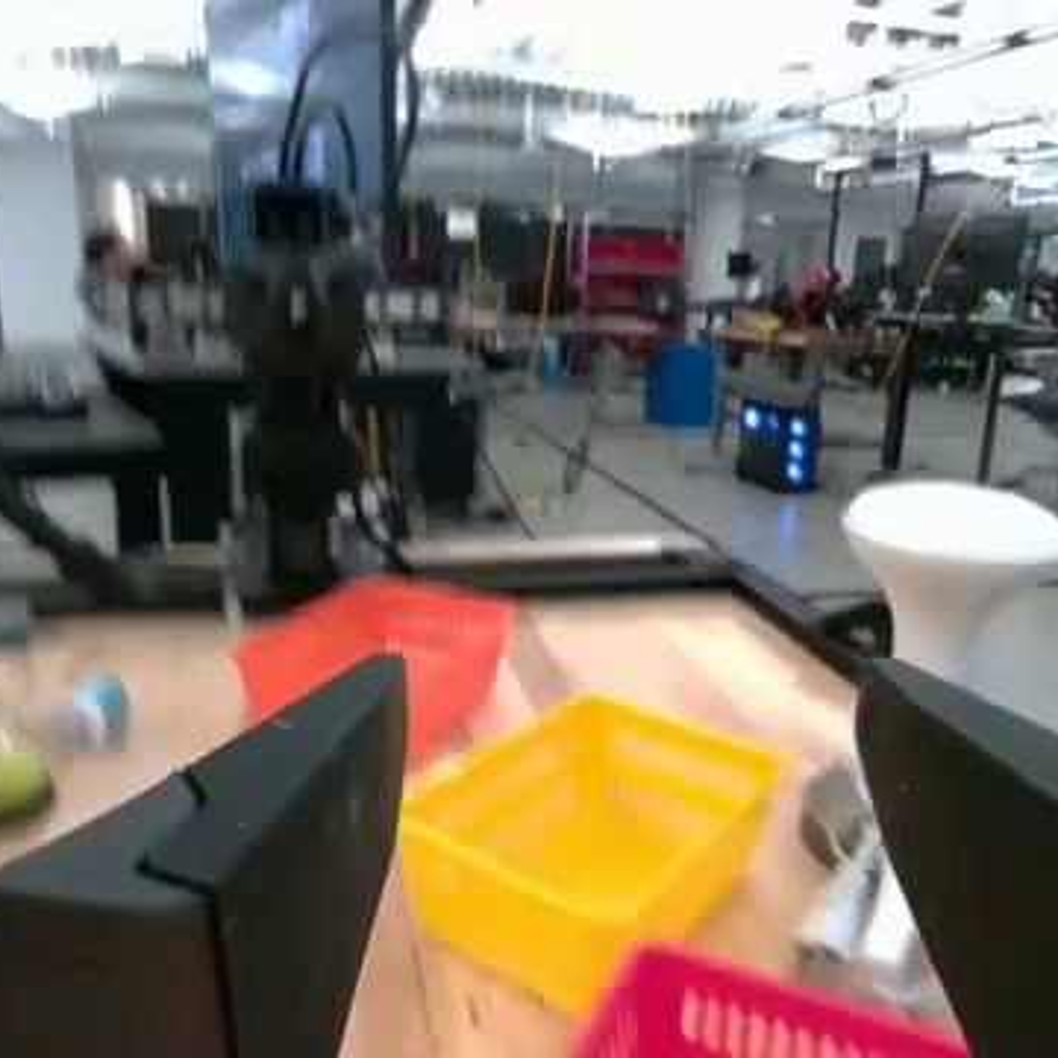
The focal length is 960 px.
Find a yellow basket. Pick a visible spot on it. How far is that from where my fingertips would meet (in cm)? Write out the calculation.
Where the fingertips would meet: at (636, 696), depth ≈ 10.9 cm
Yellow basket: at (580, 833), depth ≈ 46.0 cm
Forward = object depth − fingertip depth = 46.0 − 10.9 = 35.1 cm
Right of the fingertips ≈ 0.7 cm
Down from the fingertips ≈ 12.6 cm
Distance = √(forward² + right² + down²) = √(35.1² + 0.7² + 12.6²) = 37.3 cm
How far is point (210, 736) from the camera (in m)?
0.55
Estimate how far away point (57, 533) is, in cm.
69.6
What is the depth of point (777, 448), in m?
4.64
